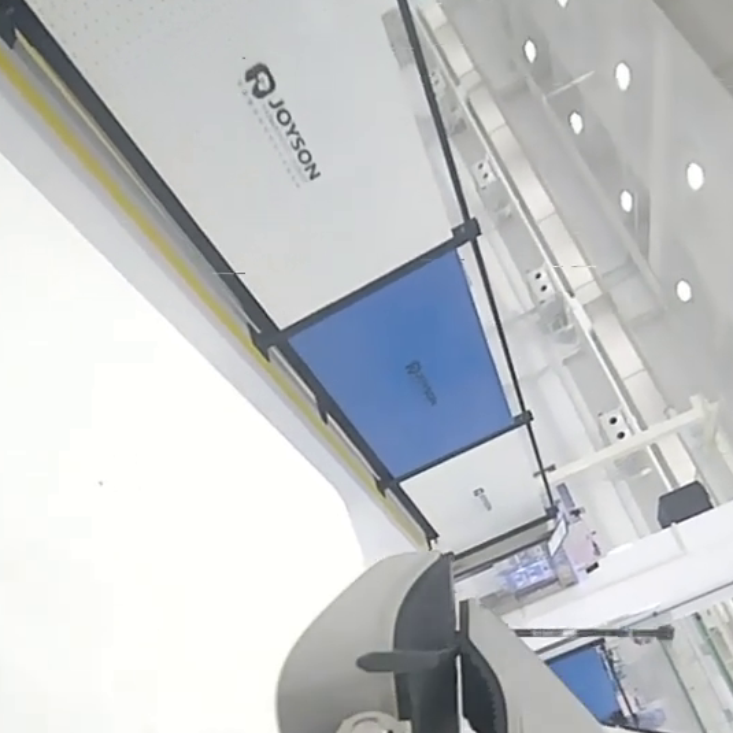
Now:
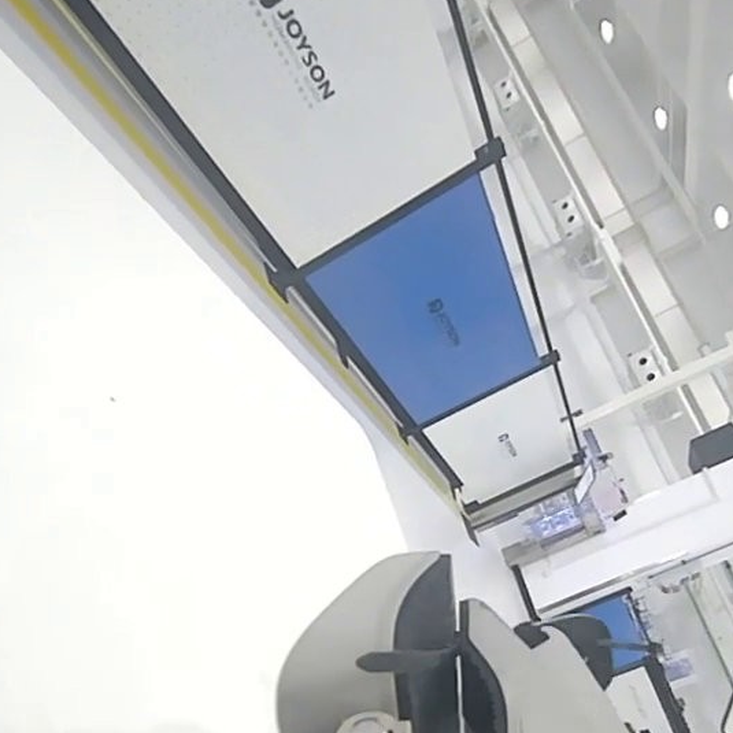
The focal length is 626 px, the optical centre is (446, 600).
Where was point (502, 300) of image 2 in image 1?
[477, 362]
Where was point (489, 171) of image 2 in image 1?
[465, 247]
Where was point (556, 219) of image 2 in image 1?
[530, 288]
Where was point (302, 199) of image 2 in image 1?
[286, 268]
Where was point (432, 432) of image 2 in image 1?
[408, 485]
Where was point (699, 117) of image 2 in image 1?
[661, 201]
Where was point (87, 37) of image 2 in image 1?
[86, 117]
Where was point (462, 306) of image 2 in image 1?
[439, 369]
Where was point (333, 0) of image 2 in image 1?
[321, 91]
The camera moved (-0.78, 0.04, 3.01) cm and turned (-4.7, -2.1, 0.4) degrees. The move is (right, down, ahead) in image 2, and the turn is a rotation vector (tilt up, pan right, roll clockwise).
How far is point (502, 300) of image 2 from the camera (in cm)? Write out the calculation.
In image 1: (477, 362)
Lens distortion: small
Corrected for the turn = (477, 362) rotated by (4.7, 2.1, -0.4) degrees = (500, 300)
Disparity in x = 500 - 502 = -2 px, too small to triangulate
Depth: about 271.6 cm
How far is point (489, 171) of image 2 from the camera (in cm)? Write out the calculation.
In image 1: (465, 247)
Lens distortion: small
Corrected for the turn = (465, 247) rotated by (4.7, 2.1, -0.4) degrees = (487, 175)
Disparity in y = 175 - 171 = 4 px, too small to triangulate
Depth: about 216.1 cm
